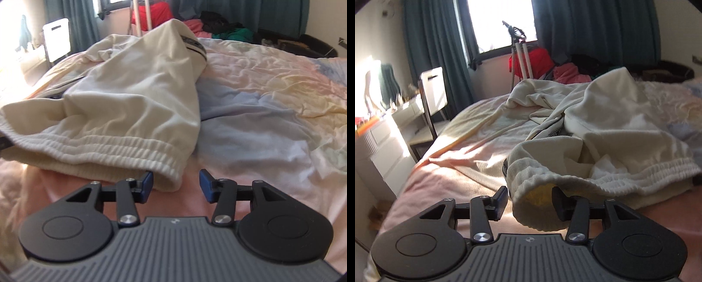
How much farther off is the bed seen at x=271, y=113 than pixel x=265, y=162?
6.9 cm
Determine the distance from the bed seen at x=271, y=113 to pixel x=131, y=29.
131.0 cm
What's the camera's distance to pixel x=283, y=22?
113.0 cm
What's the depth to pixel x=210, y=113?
26.0 cm
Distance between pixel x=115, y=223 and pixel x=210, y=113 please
23.0 cm
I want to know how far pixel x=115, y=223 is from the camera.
5.8 cm
